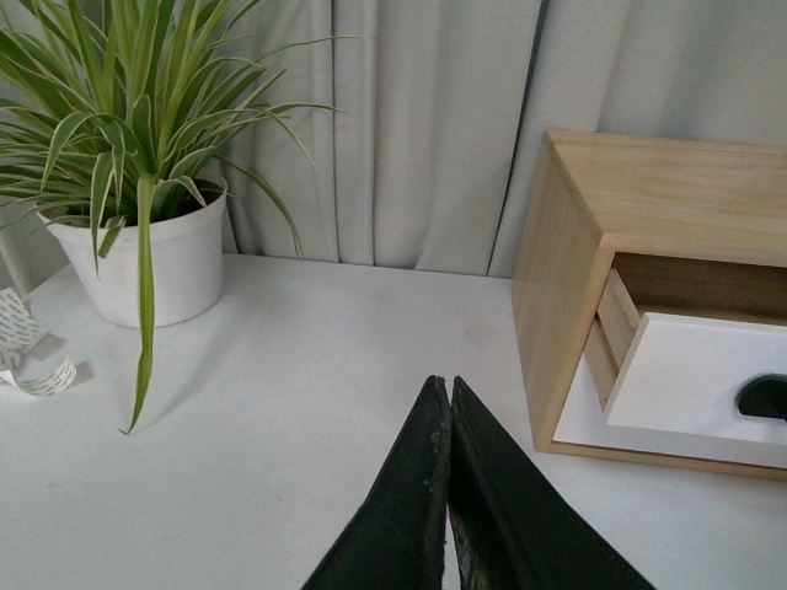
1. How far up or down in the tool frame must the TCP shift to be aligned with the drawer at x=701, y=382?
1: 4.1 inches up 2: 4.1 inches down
2
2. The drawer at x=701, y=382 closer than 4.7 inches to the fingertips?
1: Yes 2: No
2
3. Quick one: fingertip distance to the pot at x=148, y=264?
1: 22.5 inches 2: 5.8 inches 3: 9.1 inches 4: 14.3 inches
4
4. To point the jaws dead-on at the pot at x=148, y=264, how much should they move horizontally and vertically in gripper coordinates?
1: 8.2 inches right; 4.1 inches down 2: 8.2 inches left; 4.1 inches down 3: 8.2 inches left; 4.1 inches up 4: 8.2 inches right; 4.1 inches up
2
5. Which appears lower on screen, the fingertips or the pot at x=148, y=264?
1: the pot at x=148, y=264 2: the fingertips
2
